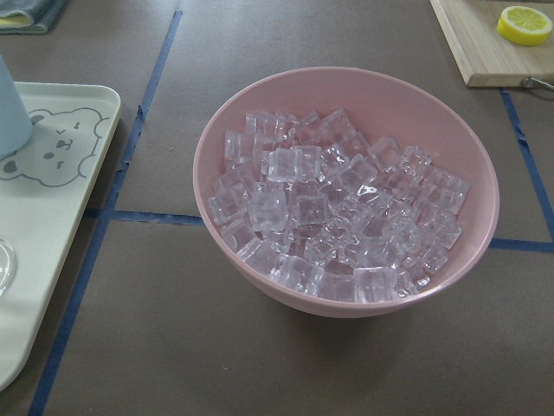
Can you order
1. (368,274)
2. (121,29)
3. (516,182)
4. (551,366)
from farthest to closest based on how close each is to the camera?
1. (121,29)
2. (516,182)
3. (551,366)
4. (368,274)

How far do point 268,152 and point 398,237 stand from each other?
11.7 centimetres

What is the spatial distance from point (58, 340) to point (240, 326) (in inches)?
5.29

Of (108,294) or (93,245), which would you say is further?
(93,245)

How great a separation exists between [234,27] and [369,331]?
1.340 ft

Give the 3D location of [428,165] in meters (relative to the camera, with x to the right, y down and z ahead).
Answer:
(0.118, -0.035, 0.317)

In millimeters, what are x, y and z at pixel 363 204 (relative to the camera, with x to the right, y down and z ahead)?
(65, -5, 306)

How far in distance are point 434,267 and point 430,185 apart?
0.066 metres

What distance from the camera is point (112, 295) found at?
317mm

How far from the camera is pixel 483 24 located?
0.503 m

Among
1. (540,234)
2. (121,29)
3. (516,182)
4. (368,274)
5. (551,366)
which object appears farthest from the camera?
(121,29)

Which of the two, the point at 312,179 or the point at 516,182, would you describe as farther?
the point at 516,182

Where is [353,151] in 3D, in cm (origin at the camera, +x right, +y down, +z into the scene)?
(6.4, -4.9, 33.6)

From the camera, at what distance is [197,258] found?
337mm

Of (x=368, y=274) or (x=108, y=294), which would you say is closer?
(x=368, y=274)

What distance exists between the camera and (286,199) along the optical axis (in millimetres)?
303

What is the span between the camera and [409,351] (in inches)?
11.80

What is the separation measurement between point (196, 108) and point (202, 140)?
16.7cm

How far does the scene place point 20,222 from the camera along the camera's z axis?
1.147 ft

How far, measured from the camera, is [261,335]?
30.3 centimetres

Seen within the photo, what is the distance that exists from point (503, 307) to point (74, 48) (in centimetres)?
53.2

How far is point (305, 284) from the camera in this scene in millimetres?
257

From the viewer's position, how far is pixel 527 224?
0.363 meters
